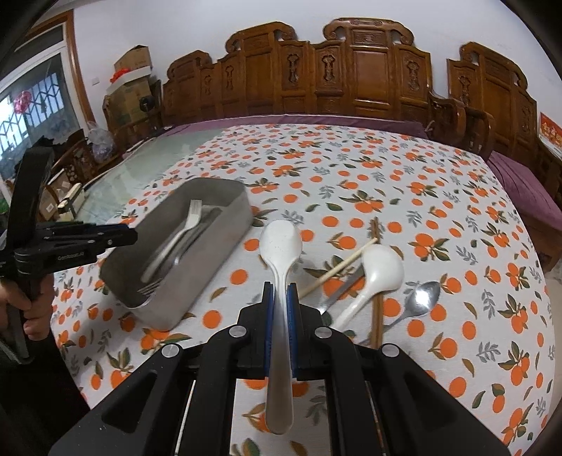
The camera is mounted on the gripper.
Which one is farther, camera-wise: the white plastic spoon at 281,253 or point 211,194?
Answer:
point 211,194
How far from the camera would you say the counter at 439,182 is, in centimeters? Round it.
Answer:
about 32 cm
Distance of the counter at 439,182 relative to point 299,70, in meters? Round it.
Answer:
about 1.15 m
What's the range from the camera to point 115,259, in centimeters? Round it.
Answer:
about 22 cm
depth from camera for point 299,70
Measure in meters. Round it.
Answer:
about 1.01 m
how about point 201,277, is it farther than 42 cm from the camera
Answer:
nope
